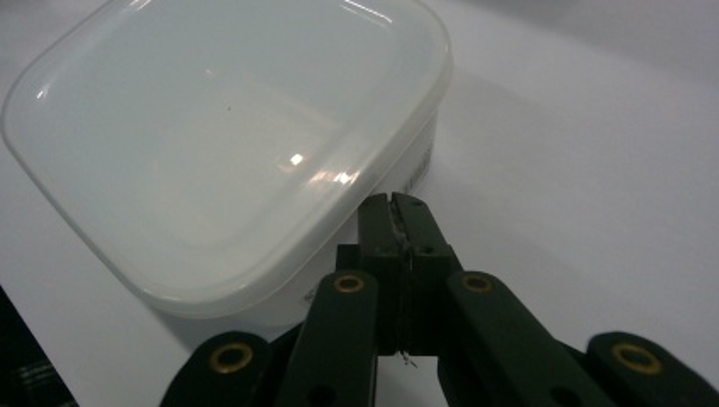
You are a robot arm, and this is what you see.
**Point (680, 99) vs point (575, 306): how much deeper into the scene is the first in centimeters? Number only.**
2.7

**Which is farther away in this picture, point (382, 336) or point (121, 301)?**
point (121, 301)

**What's the distance to point (68, 295) from the camera position in centimeters? Number only.**
16.3

**Now find how far point (121, 301) is from point (68, 295). (in centimeters) Number only.**
2.8

